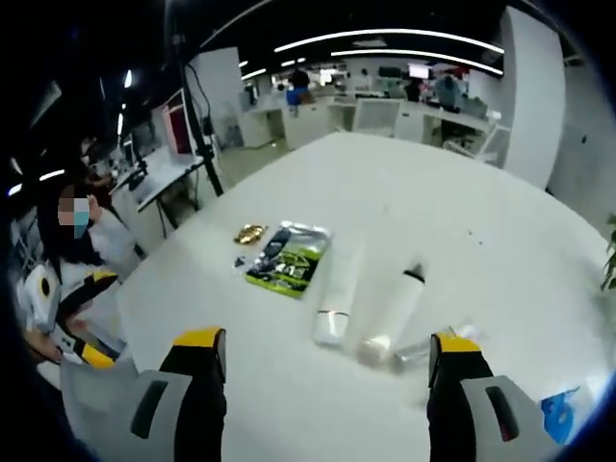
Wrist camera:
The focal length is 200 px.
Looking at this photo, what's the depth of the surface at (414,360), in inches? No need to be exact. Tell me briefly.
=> The camera is separated from the surface at (414,360) by 8 in.
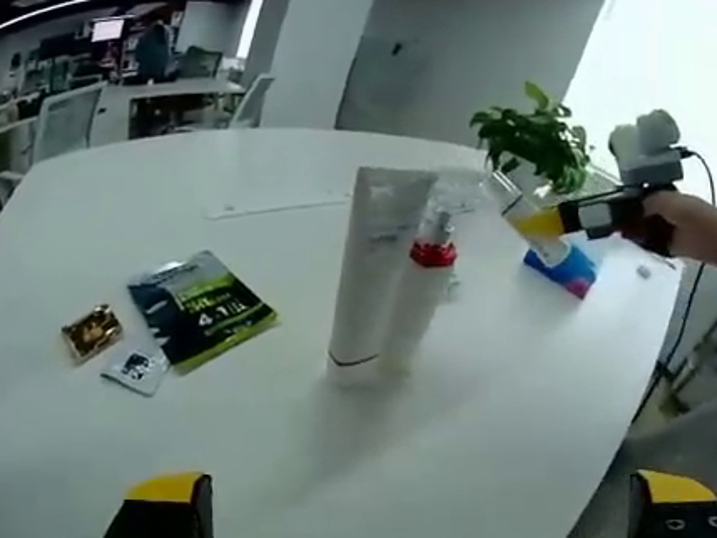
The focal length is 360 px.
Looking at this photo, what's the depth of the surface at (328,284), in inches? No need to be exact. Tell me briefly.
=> The camera is separated from the surface at (328,284) by 16 in.
